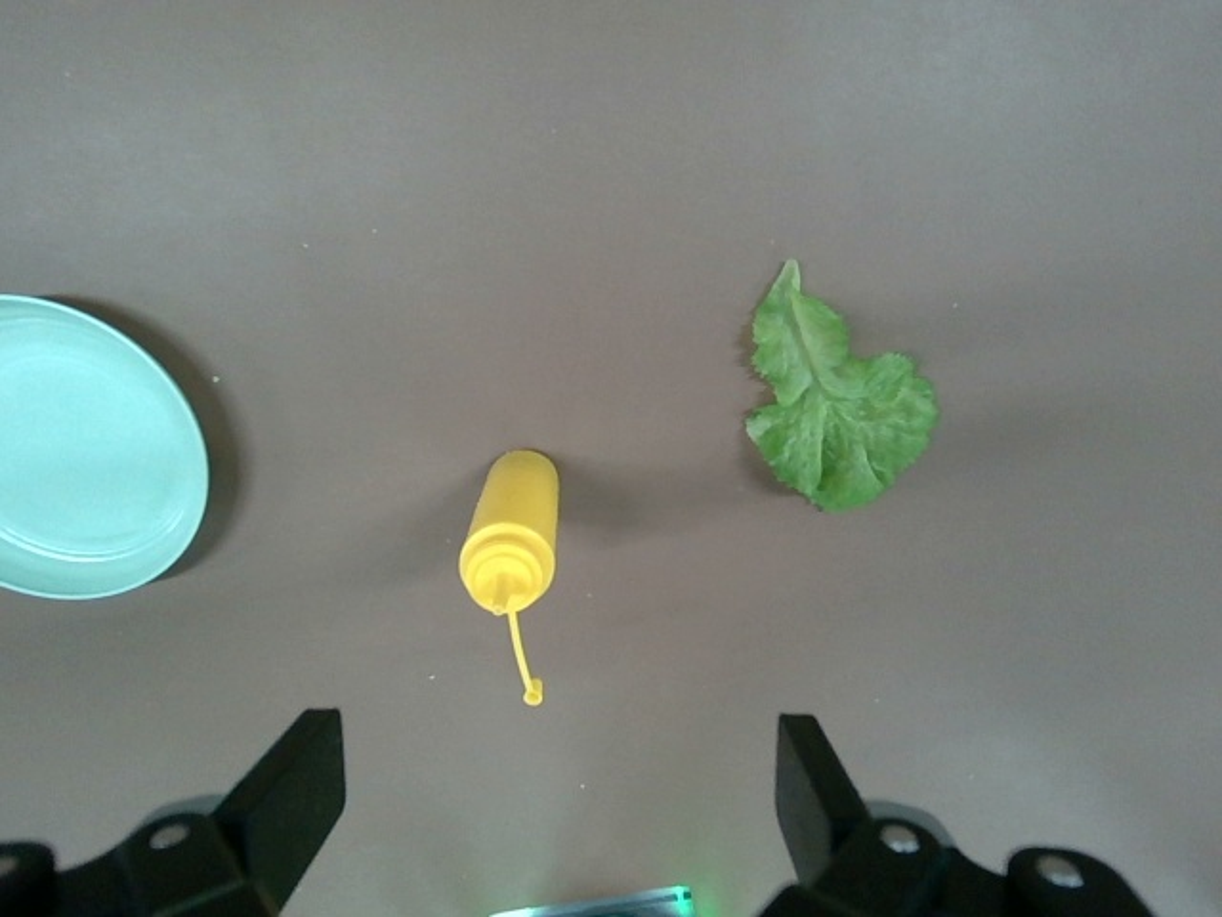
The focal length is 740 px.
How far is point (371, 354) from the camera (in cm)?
47.2
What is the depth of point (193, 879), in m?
0.096
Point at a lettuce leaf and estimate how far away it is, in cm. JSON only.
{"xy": [850, 421], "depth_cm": 49.2}
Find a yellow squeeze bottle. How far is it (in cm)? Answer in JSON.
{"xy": [506, 562], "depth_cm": 35.9}
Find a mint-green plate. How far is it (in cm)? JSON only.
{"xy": [104, 459], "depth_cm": 47.9}
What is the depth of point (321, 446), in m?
0.490
